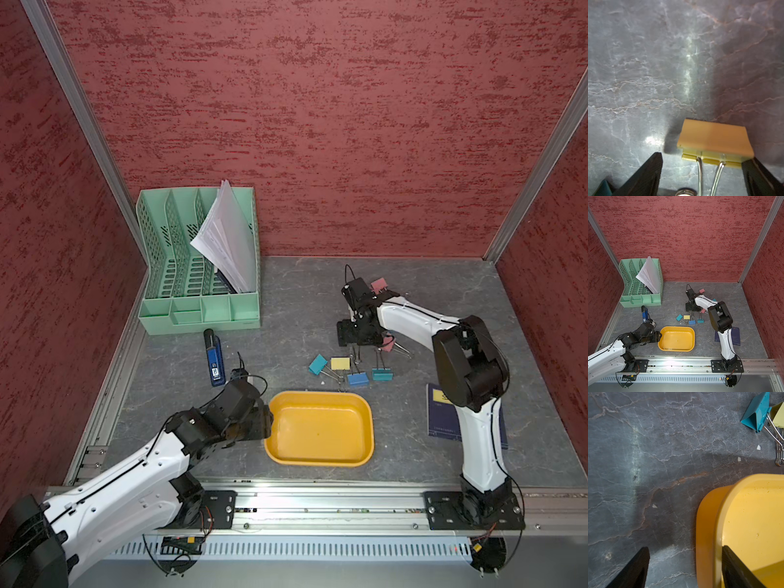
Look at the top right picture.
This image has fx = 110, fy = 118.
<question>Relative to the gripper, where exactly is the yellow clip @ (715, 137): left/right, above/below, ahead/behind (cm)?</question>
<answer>Travel 1.1 cm right, 2.6 cm up and 0.3 cm back.</answer>
